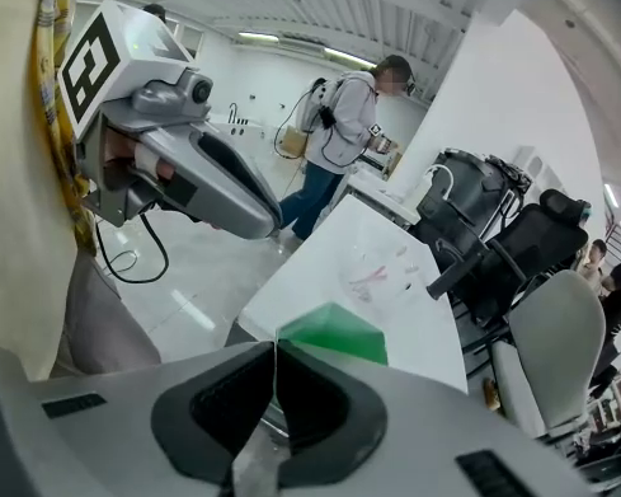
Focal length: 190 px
lens-to-spot at pixel 141,182 distance: 4.5 in
3D dist the spot at pixel 409,107 to the spot at pixel 396,111: 12.7 in
the spot at pixel 188,122/the spot at pixel 409,107 farther from lens: the spot at pixel 409,107
the spot at pixel 426,357 depth from viewpoint: 11.8 in
the spot at pixel 396,111 distance to camera: 155.9 in
estimated depth of the spot at pixel 338,281: 13.8 in
